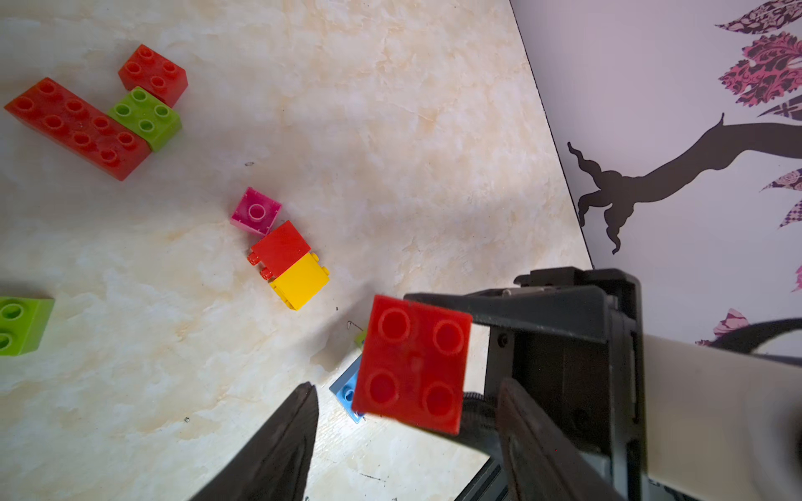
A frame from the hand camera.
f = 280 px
Query: What depth would a depth sensor at the camera report for the red brick? (in cm) Number only.
Result: 8.3
Query: Tell me how to nudge the arm so it's aiming right at the red brick. (in cm) Number only. Positive means left and down.
Result: -0.3, -2.0
